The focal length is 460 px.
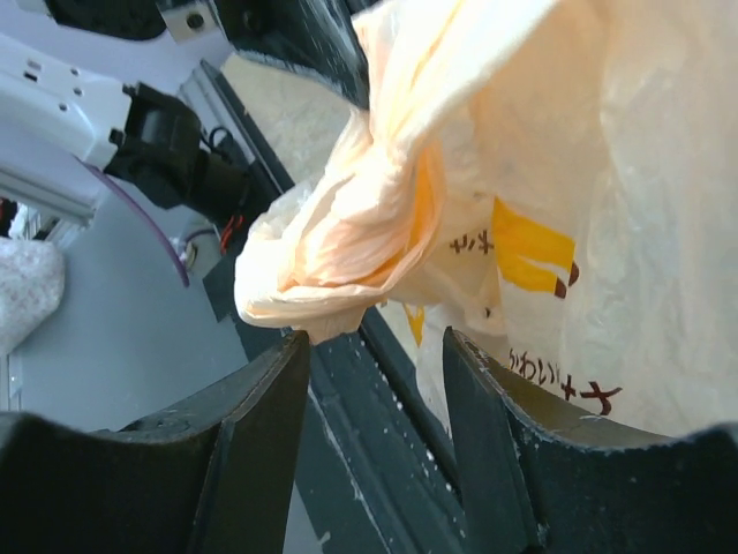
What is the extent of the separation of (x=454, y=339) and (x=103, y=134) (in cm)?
35.9

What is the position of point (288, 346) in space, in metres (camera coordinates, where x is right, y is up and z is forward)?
(-0.025, -0.017, 0.126)

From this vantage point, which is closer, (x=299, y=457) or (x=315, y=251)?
(x=315, y=251)

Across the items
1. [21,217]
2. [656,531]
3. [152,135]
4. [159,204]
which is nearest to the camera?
[656,531]

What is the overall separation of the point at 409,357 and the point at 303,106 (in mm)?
322

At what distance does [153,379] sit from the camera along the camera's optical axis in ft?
1.638

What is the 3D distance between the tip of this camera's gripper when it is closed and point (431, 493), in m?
0.198

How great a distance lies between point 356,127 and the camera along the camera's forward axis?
106 millimetres

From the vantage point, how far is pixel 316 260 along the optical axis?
0.103 meters

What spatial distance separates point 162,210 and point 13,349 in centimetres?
37.4

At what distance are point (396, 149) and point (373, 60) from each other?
29 mm

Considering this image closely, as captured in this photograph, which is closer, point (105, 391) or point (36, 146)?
point (105, 391)

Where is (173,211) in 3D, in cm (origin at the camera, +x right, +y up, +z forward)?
(-26.3, 9.3, 57.9)

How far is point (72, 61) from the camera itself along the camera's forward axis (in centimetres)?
58.9

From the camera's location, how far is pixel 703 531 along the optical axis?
0.117 ft

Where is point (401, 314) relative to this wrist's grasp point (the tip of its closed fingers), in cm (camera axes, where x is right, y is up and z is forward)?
(2.0, -0.6, 20.7)

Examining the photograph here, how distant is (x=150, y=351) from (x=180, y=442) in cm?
52.2

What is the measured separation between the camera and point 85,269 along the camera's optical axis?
671mm

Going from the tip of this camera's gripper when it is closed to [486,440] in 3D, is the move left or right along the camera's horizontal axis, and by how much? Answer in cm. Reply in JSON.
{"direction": "right", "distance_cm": 2.3}

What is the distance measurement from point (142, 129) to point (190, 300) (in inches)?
7.59

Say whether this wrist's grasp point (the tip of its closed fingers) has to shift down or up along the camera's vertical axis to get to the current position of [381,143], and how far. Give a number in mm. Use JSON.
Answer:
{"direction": "up", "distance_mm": 45}

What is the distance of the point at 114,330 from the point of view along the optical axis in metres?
0.574

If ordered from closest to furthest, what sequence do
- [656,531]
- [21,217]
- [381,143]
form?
[656,531], [381,143], [21,217]

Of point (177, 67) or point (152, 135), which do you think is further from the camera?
point (177, 67)

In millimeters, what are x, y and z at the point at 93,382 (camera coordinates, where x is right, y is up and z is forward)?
(-358, -124, 566)

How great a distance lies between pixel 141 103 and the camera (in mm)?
385

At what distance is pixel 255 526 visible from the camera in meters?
0.087
